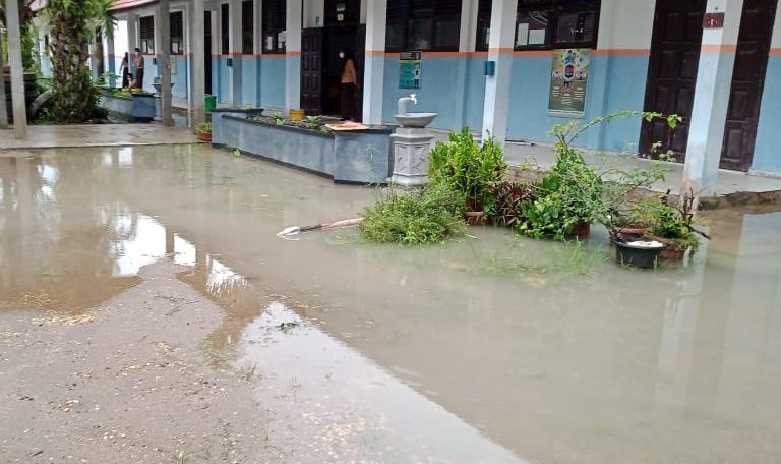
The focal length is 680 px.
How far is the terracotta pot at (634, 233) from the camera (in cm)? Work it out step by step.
Endpoints: (616, 230), (648, 231)
Physical size ≈ 28.9 cm
Size in pixels = sqrt((648 - 616)^2 + (231 - 230)^2) = 32 px
Distance from the camera = focal length * physical size / size in pixels = 680 * 28.9 / 32 = 614.1 cm
